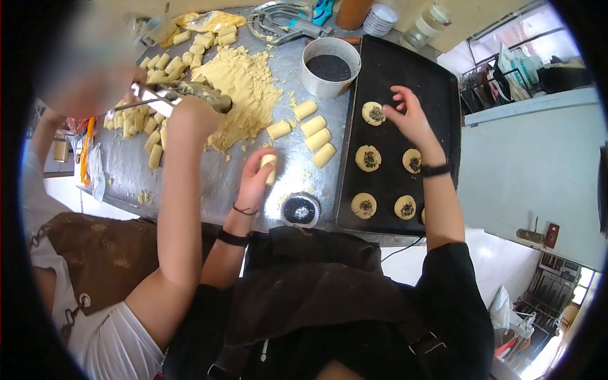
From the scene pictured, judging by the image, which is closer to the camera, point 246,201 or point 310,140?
point 246,201

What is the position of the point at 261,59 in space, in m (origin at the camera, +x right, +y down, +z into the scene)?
(-0.169, -0.387, 0.471)

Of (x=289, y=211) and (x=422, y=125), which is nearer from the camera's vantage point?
(x=422, y=125)

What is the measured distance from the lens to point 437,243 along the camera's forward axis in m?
0.315

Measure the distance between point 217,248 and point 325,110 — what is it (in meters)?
0.451

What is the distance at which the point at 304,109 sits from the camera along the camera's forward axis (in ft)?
1.580

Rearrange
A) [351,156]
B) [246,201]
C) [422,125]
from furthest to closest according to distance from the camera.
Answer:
[351,156]
[246,201]
[422,125]

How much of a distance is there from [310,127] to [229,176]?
0.261 metres

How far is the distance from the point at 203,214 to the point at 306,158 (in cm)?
34.8

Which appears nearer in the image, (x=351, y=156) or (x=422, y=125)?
(x=422, y=125)

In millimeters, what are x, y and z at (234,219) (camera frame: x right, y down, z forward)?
(-171, 60, 373)

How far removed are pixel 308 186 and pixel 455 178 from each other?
1.583 ft

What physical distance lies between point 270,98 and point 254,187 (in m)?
0.269

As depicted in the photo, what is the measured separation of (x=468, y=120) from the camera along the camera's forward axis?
124.5 cm

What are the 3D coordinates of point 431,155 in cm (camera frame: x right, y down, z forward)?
(20.9, -6.4, 31.4)

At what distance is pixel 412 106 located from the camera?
326 millimetres

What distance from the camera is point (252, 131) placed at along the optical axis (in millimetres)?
487

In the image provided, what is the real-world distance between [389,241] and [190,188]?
1.804 ft

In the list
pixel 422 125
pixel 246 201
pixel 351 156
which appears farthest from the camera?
pixel 351 156

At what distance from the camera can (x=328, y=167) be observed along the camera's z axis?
54.0cm

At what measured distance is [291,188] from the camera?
0.534 m

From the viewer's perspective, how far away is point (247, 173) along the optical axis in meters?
0.394

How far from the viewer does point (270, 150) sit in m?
0.412
